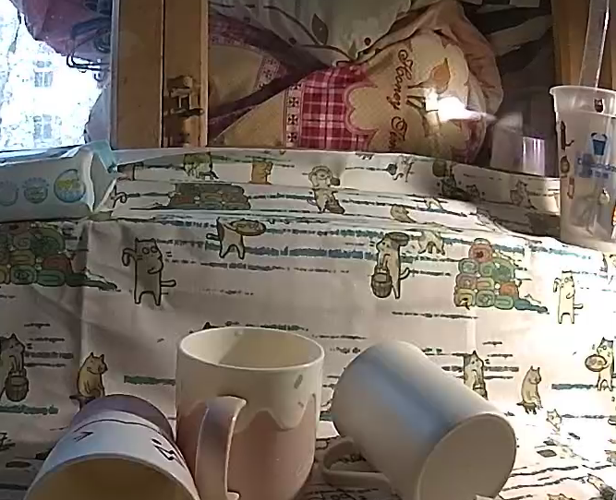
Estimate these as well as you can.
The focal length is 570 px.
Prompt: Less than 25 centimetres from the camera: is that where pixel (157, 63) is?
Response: No

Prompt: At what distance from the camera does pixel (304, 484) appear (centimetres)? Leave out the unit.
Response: 30.2

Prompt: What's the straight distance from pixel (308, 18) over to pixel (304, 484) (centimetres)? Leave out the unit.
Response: 52.6

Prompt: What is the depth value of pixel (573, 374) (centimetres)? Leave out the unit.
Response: 51.0

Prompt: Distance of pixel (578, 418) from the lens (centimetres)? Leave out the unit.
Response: 49.2

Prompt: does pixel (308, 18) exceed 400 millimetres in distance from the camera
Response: Yes

